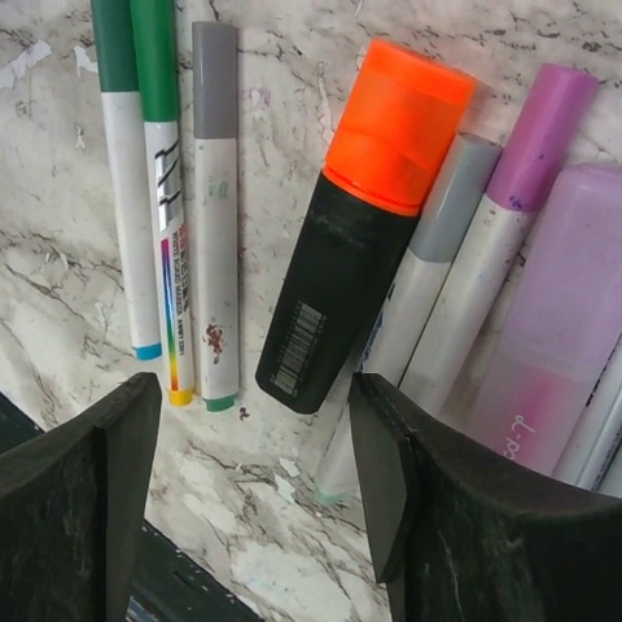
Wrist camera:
### check: width of the orange cap seen at column 412, row 93 < 15 mm? Return a boolean.
false

### What's the spatial distance between the grey cap seen at column 214, row 35 and the orange cap seen at column 412, row 93?
~61 mm

